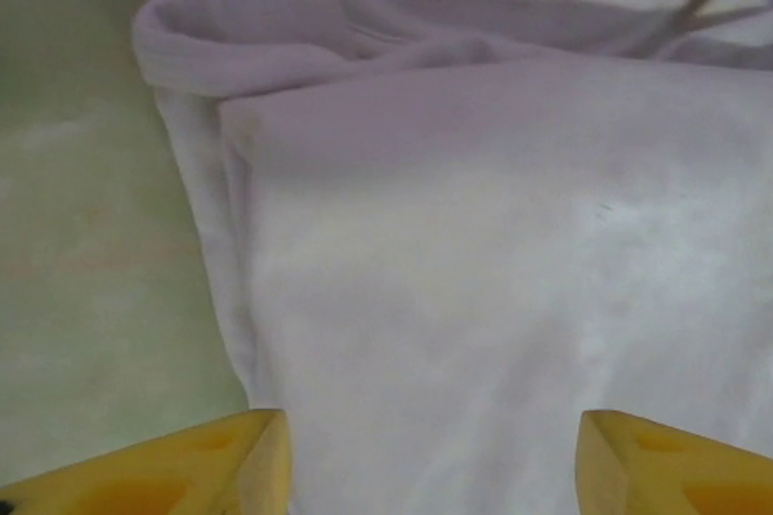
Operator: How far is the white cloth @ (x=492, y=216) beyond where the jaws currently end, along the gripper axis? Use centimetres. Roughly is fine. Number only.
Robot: 8
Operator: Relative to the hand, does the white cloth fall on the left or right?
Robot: right
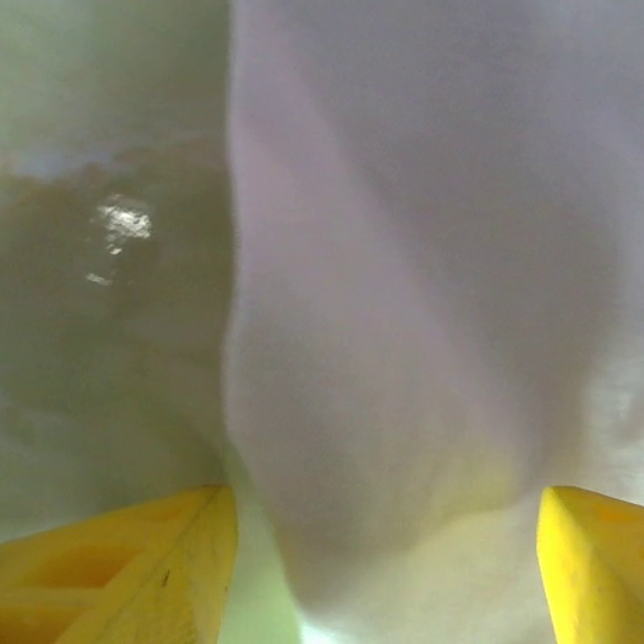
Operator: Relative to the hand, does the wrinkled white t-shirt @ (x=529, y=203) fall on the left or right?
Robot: right
